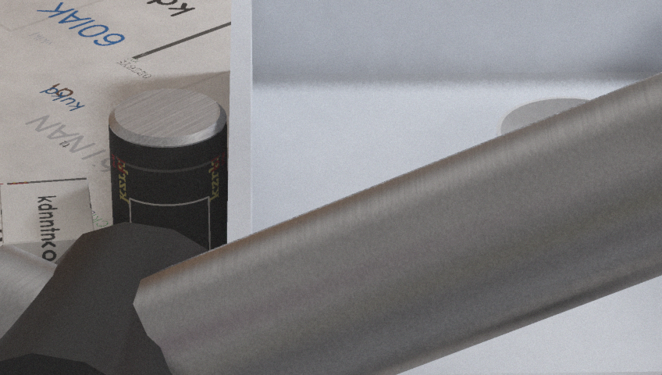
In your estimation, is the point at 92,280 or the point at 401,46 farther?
the point at 401,46

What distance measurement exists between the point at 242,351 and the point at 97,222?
25.79 inches

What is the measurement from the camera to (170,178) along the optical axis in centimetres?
144.4

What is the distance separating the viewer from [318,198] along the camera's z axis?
1585 millimetres

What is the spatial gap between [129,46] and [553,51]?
0.324 m

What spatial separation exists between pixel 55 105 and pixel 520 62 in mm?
346

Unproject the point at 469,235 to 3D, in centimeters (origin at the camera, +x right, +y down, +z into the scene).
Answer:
(5.3, 1.8, 89.8)

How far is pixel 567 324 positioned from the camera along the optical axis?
145.1cm

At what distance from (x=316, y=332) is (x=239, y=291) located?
0.035 meters

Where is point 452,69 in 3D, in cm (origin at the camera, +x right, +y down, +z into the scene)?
(9.1, -8.8, 175.0)

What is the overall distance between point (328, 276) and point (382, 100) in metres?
0.808

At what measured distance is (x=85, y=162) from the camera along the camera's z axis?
1.633 metres

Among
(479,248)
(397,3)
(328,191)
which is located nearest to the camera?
(479,248)

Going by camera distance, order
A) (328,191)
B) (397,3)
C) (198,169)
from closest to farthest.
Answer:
(198,169) → (328,191) → (397,3)

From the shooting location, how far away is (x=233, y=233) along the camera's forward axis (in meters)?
1.315

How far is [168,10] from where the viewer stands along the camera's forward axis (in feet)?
6.074

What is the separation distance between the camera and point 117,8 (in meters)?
1.853

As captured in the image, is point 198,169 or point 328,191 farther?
point 328,191

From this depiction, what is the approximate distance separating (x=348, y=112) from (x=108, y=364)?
0.804m

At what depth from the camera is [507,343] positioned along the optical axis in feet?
4.697

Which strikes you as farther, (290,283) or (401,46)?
(401,46)

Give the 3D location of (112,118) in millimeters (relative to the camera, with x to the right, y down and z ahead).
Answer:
(-136, -43, 1458)

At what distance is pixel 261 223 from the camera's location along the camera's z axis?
5.104 feet
